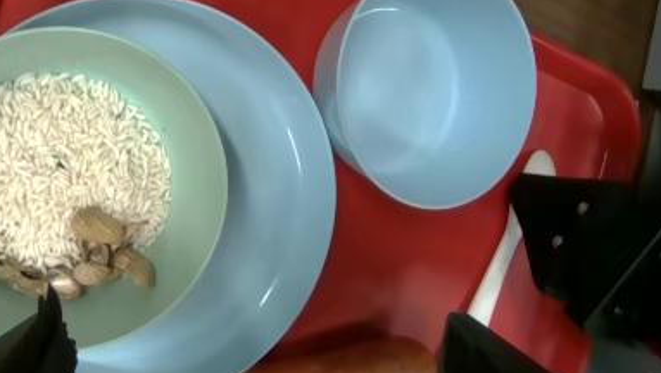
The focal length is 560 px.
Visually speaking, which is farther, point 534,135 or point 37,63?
point 534,135

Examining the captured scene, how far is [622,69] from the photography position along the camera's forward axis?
408 millimetres

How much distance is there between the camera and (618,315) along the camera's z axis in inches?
11.09

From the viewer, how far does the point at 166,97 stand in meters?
0.22

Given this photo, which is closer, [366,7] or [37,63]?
[37,63]

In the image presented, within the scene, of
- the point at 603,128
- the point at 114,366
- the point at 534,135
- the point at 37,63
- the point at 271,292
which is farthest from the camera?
the point at 603,128

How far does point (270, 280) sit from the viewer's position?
285mm

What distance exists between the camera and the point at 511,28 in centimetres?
29.4

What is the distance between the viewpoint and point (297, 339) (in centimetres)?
30.6

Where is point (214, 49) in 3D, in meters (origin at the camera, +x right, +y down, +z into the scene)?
(-0.054, -0.064, 0.253)

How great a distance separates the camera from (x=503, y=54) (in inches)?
12.00

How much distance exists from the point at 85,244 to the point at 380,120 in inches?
6.58

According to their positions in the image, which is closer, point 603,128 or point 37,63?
point 37,63

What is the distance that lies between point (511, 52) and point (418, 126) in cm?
6.2

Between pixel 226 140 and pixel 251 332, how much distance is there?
0.09 metres

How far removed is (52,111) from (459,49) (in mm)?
218

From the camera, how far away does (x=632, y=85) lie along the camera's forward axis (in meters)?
0.41

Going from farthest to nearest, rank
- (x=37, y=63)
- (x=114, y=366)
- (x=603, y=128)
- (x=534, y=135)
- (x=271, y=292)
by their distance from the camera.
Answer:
(x=603, y=128) > (x=534, y=135) > (x=271, y=292) > (x=114, y=366) > (x=37, y=63)

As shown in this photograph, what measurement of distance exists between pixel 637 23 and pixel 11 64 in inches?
15.80

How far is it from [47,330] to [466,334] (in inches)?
2.52

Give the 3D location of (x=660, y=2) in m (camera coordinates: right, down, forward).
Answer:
(0.230, -0.130, 0.415)

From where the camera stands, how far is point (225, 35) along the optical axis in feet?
0.82

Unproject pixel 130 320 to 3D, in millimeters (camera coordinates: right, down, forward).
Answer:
(-78, 52, 212)
